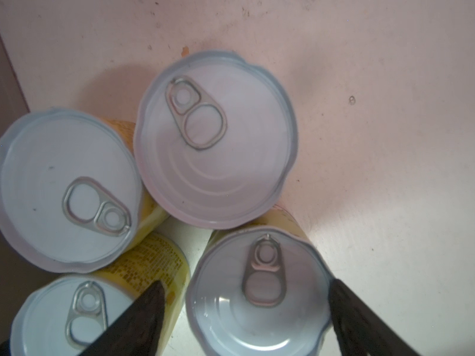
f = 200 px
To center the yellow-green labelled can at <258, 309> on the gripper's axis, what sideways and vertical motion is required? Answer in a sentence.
You'd go 0.8 centimeters right and 1.0 centimeters down.

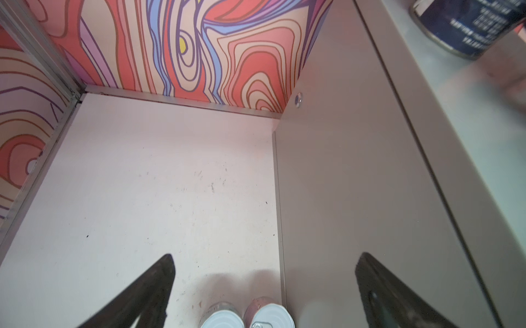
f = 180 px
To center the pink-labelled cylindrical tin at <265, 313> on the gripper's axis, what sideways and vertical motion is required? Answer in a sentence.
You'd go 0.3 centimeters right and 24.1 centimeters down.

